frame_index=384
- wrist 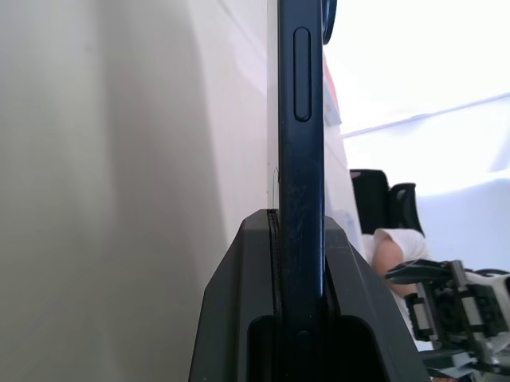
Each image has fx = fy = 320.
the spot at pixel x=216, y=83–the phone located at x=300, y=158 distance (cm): 17.5
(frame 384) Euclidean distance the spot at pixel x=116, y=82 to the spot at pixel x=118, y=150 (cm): 3.2
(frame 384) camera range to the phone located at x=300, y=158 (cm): 6.4
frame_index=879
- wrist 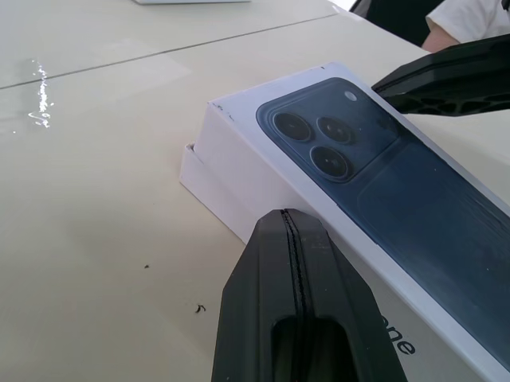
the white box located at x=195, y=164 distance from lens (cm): 13.3
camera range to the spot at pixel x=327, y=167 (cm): 10.9
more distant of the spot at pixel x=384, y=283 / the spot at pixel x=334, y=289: spot at pixel x=384, y=283
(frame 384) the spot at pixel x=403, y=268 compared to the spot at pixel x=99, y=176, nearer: spot at pixel x=99, y=176
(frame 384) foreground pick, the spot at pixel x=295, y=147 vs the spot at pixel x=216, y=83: spot at pixel x=295, y=147
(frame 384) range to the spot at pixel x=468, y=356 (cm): 21.1
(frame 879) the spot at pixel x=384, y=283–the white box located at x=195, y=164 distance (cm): 8.5
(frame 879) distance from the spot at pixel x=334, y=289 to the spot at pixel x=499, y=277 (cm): 8.3
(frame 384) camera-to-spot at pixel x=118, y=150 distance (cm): 13.1
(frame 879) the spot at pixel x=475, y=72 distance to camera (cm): 13.1
